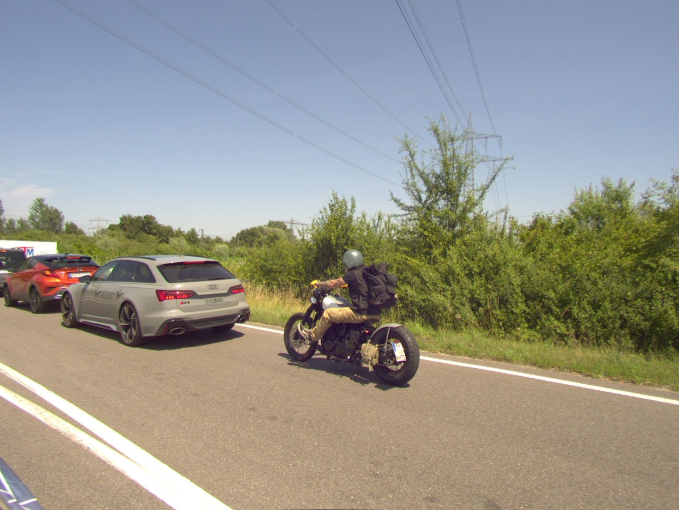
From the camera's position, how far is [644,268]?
24.4 feet

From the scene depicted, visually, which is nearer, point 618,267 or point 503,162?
point 618,267

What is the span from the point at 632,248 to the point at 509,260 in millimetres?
2337

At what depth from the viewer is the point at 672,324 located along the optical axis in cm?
630

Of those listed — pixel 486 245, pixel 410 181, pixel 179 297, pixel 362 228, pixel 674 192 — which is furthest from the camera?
pixel 362 228

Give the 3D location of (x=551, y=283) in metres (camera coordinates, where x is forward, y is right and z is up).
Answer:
(7.49, 3.70, -0.49)

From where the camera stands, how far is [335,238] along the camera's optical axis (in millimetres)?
18950

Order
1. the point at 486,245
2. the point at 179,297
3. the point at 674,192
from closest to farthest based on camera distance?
the point at 179,297 → the point at 674,192 → the point at 486,245

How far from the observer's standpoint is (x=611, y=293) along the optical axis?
6.87 metres

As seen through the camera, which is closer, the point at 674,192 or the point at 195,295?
the point at 195,295

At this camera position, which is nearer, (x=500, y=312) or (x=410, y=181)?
(x=500, y=312)

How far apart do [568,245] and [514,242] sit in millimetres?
1019

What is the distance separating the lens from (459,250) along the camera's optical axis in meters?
9.08

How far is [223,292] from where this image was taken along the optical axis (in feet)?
23.0

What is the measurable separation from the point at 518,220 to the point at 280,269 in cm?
1393

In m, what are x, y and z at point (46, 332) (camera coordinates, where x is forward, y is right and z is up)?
(8.24, -5.79, -1.50)

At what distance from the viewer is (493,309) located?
26.6 feet

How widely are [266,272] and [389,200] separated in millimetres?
12918

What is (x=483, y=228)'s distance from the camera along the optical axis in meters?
9.06

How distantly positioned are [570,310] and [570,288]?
35cm

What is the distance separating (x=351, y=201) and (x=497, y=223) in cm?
1056

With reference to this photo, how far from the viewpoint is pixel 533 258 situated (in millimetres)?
8314

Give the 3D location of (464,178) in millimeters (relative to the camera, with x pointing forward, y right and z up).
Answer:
(9352, 2739, 1624)
